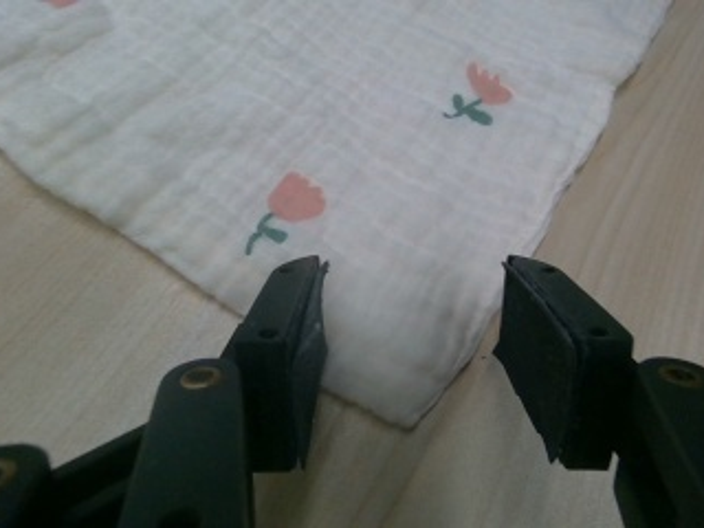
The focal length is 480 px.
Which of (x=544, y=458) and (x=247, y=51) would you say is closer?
(x=544, y=458)

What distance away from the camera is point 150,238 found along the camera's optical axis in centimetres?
11.7

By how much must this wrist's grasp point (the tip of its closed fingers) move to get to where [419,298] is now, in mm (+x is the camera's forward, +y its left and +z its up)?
(8, -3, -2)

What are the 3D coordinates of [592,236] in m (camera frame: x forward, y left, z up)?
(0.135, -0.069, 0.008)

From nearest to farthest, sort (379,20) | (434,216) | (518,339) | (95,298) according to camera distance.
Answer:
(518,339), (95,298), (434,216), (379,20)

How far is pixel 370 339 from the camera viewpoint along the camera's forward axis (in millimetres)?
113

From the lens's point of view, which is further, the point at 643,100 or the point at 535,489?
the point at 643,100

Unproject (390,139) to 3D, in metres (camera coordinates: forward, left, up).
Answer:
(0.138, -0.011, 0.036)

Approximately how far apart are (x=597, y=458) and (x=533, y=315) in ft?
0.079

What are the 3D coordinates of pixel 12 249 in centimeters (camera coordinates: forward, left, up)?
(11.1, 7.8, 0.3)

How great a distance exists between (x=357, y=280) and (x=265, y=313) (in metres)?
0.046

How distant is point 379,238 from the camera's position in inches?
4.93

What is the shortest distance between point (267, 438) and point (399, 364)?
0.047 m

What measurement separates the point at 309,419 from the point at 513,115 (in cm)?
11.7

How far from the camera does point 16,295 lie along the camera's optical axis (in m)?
0.107

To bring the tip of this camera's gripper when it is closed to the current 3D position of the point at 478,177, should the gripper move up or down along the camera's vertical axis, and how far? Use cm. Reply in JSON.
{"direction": "up", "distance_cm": 3.2}

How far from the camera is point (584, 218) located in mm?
137

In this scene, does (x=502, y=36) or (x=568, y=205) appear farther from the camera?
(x=502, y=36)

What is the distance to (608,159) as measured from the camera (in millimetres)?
149

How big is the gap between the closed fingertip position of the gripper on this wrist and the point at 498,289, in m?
0.027

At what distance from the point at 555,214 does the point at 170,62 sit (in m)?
0.121

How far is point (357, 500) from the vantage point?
98mm

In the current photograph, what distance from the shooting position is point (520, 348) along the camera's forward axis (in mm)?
87

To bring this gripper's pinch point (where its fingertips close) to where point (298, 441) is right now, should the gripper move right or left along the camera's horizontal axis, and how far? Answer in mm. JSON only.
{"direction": "left", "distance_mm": 22}

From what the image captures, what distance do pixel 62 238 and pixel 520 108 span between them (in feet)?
0.446

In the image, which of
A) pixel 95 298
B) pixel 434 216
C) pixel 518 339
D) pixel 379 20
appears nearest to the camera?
pixel 518 339

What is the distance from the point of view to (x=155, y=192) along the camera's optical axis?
122 millimetres
